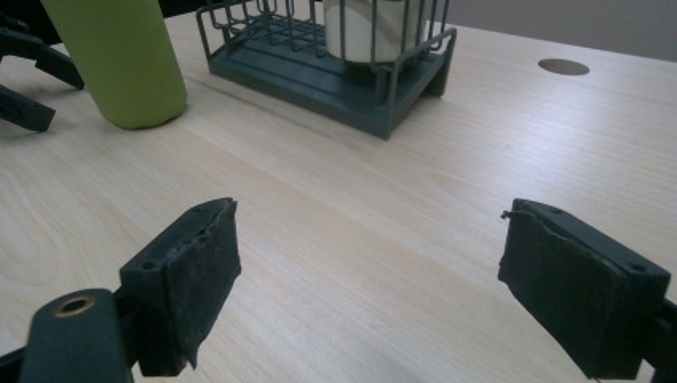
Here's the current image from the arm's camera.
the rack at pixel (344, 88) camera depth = 292 mm
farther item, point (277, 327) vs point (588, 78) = point (588, 78)
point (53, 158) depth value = 256 mm
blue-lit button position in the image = blue-lit button not visible
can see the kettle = no
